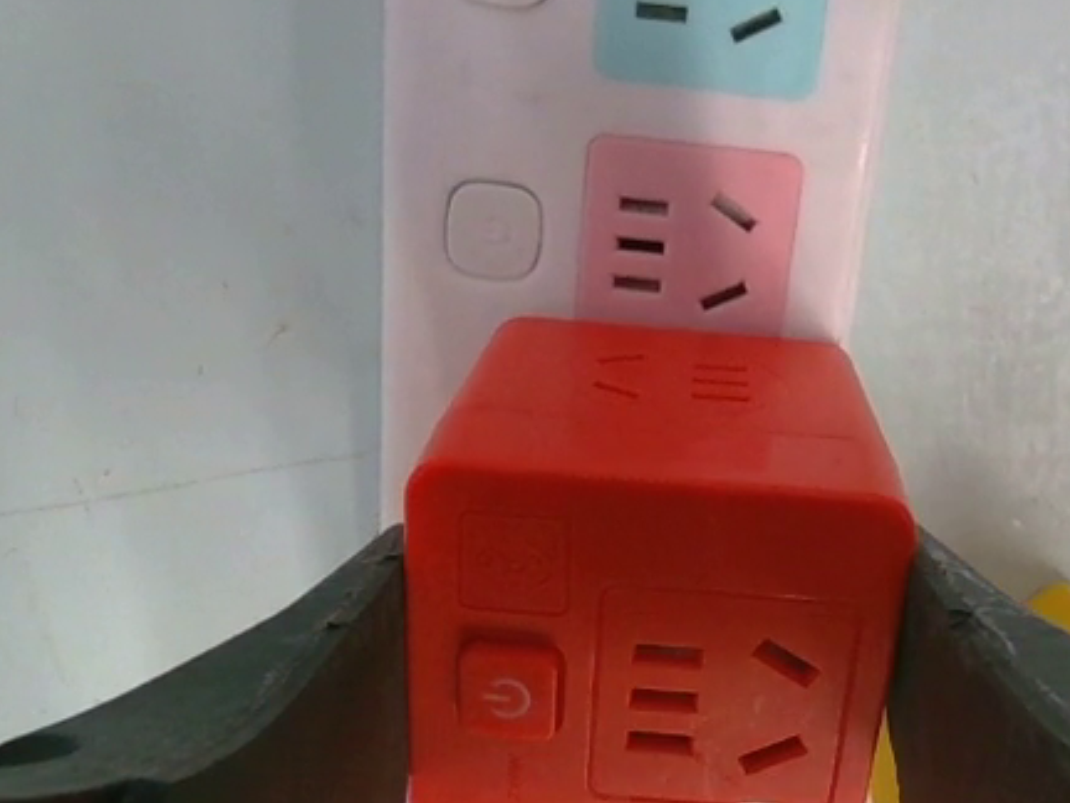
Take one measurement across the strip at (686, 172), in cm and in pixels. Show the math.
Real size ≈ 7.5 cm
Edges: (385, 169), (866, 174)
Apparent size = √((866 - 385)² + (174 - 169)²) = 481 px
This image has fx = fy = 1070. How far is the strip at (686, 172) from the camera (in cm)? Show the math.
Depth = focal length × real size / apparent size = 1070 × 7.5 / 481 = 16.7 cm
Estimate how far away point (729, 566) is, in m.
0.120
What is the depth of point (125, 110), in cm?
19.6
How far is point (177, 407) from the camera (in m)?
0.216
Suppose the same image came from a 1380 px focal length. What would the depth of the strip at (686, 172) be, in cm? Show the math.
Depth = focal length × real size / apparent size = 1380 × 7.5 / 481 = 21.5 cm
